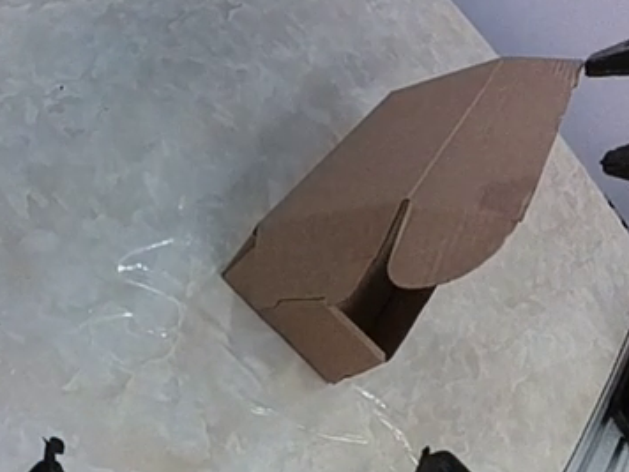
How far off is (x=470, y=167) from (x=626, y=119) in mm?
508

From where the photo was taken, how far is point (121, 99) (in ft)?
1.195

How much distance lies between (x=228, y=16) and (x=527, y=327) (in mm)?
336

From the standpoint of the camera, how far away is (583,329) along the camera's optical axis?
522 millimetres

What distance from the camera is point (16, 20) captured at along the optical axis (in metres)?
0.346

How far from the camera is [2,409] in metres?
0.255

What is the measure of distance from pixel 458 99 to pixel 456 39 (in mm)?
328

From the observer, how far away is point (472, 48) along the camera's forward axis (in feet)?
2.083

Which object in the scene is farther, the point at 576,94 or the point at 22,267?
the point at 576,94

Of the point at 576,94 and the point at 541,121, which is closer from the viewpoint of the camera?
the point at 541,121

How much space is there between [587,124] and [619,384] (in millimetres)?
330

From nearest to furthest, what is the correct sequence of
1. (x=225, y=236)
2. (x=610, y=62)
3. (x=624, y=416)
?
(x=610, y=62)
(x=225, y=236)
(x=624, y=416)

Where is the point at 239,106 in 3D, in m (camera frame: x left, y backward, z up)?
(0.050, -0.415, 0.087)

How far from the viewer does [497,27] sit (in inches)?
28.37

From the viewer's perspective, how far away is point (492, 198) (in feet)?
0.803

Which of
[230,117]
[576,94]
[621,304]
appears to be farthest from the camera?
[576,94]

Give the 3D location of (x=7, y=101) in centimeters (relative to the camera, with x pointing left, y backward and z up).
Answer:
(17.5, -32.1, 7.5)

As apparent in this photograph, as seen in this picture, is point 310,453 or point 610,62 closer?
point 610,62

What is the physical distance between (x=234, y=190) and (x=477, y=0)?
1.630 feet

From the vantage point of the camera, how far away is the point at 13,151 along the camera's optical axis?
0.311 m

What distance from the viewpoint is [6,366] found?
264 millimetres

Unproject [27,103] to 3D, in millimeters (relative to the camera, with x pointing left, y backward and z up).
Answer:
(165, -327, 75)

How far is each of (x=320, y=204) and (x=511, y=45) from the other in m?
0.527
